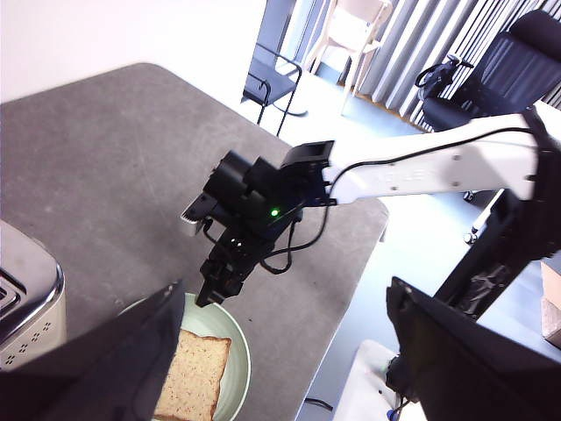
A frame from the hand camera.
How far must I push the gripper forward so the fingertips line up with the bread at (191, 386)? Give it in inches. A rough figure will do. 10 inches in the pointing direction.
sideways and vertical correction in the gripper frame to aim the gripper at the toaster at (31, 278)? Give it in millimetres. Go 240 millimetres to the left and 120 millimetres down.
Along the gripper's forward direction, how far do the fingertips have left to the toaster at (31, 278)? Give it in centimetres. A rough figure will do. 22 centimetres in the pointing direction.
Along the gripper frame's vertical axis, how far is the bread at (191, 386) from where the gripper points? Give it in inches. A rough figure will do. The up/down move of the end effector in its own frame that lines it up with the bread at (191, 386) is 11 inches down.
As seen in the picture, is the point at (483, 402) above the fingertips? No.
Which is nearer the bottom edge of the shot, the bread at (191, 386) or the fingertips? The bread at (191, 386) is closer to the bottom edge than the fingertips.
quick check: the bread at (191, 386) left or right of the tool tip Left.
